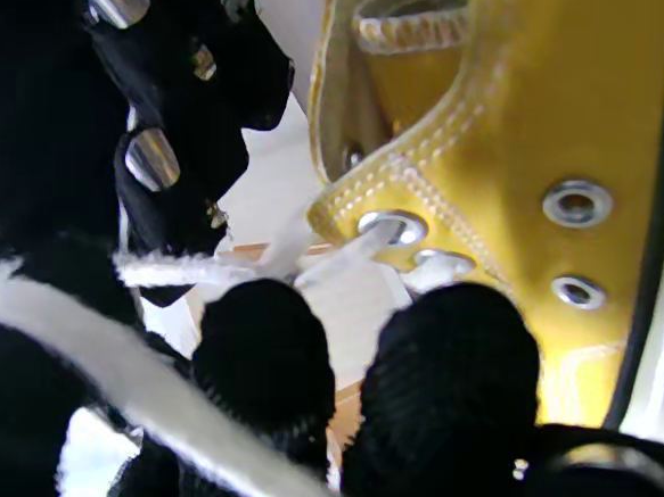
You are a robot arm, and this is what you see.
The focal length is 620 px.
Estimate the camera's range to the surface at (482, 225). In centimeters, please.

10.4

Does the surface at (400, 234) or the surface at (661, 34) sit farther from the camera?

surface at (400, 234)

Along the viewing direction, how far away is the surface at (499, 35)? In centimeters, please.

8.3

